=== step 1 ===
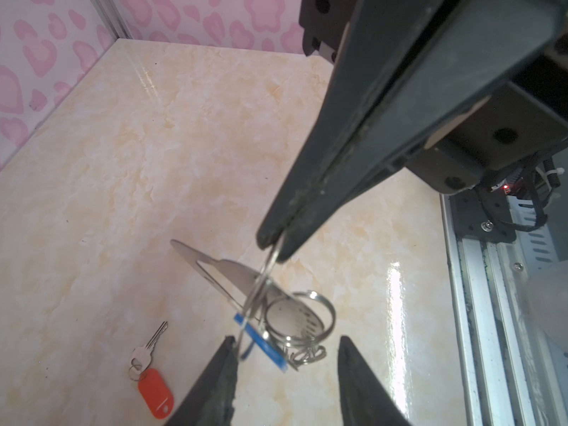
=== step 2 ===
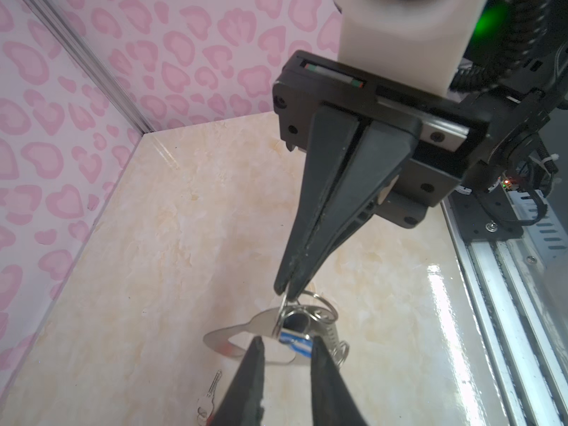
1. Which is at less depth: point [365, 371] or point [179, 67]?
Comparing point [365, 371] and point [179, 67], the smaller distance from the camera belongs to point [365, 371].
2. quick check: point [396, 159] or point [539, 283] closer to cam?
In this photo, of point [396, 159] and point [539, 283], the one closer to the camera is point [396, 159].
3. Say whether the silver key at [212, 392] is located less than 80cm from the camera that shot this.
yes
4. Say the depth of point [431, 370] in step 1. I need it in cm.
The distance between the lens and point [431, 370] in step 1 is 25.4cm.
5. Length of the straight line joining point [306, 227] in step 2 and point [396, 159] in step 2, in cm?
A straight line from point [306, 227] in step 2 to point [396, 159] in step 2 would be 4.5cm long.
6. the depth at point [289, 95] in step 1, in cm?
Point [289, 95] in step 1 sits 46.0cm from the camera.
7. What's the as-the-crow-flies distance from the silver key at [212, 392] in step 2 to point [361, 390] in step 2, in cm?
Straight-line distance, the silver key at [212, 392] in step 2 to point [361, 390] in step 2: 19.5cm.
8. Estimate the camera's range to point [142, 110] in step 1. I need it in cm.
The depth of point [142, 110] in step 1 is 45.7cm.
